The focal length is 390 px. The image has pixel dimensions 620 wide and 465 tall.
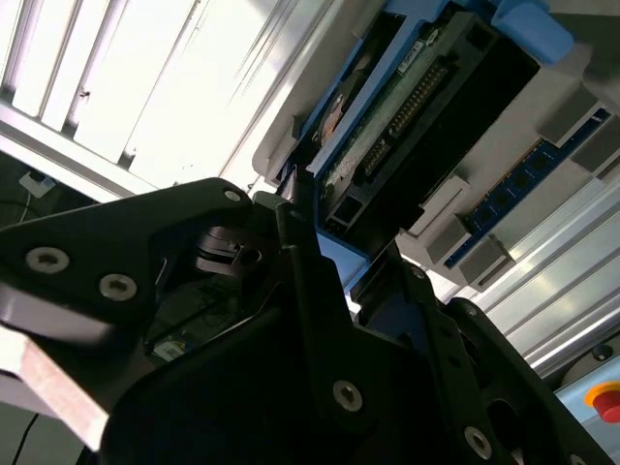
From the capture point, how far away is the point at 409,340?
101 mm

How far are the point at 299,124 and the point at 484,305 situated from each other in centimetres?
23.4

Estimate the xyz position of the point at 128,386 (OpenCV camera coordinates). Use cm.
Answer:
(-3.0, 2.6, 6.4)

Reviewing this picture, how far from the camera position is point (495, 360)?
4.21 inches

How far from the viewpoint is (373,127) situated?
0.127 m

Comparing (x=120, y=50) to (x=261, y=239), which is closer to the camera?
(x=261, y=239)

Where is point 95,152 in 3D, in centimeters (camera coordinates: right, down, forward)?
(-15.0, -5.4, 26.7)

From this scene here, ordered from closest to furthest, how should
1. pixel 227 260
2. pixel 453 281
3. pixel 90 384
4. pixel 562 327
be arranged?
1. pixel 90 384
2. pixel 227 260
3. pixel 453 281
4. pixel 562 327

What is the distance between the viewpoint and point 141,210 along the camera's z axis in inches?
3.53

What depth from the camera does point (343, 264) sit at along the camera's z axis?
0.427ft

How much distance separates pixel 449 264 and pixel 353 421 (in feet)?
0.772

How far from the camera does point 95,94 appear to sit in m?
0.247

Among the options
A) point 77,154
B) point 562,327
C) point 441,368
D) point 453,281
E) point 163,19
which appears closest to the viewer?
point 441,368

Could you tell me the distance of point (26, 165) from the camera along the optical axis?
270 millimetres

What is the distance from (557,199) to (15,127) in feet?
1.263

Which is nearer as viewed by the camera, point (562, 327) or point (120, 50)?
point (120, 50)

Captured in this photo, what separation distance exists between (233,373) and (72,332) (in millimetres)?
28

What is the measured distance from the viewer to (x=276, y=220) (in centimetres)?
11.7

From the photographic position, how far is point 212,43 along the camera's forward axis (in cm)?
23.1

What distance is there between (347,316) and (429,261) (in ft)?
0.771

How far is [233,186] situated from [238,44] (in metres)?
0.152

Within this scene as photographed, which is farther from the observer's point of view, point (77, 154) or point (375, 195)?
point (77, 154)

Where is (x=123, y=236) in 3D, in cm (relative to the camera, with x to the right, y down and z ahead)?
(-3.9, 0.1, 8.0)
